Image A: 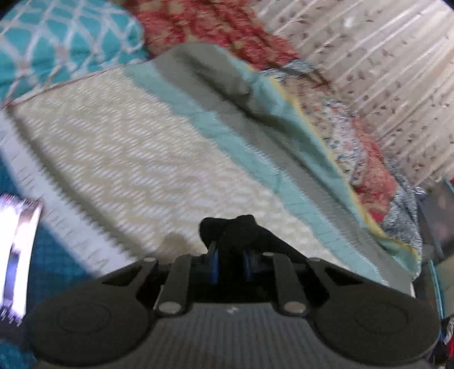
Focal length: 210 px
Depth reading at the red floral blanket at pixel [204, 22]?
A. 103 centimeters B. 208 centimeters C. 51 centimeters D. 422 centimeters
C. 51 centimeters
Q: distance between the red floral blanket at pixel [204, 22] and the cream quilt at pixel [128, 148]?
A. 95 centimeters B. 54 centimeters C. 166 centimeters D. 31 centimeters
B. 54 centimeters
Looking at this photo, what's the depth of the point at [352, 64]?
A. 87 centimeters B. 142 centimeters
A. 87 centimeters
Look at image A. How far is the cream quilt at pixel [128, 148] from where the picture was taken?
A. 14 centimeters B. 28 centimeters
B. 28 centimeters
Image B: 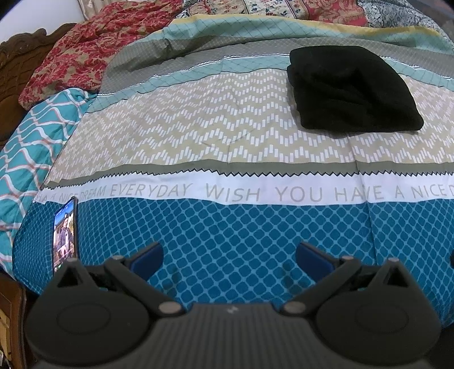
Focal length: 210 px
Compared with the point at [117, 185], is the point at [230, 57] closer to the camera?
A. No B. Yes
A. No
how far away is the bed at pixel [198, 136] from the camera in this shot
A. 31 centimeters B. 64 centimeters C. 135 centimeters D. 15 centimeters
A. 31 centimeters
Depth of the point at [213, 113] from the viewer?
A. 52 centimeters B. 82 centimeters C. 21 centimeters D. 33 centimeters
D. 33 centimeters
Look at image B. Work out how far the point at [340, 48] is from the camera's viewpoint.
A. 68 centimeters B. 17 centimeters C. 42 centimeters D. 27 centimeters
D. 27 centimeters
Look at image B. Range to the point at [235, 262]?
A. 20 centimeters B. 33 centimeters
A. 20 centimeters
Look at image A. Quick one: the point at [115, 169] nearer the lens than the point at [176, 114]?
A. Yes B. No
A. Yes
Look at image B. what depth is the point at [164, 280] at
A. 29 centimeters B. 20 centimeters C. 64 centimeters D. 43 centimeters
B. 20 centimeters
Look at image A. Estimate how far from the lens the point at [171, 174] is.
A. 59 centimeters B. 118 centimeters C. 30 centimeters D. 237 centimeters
C. 30 centimeters
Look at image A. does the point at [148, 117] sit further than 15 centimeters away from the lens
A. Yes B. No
A. Yes
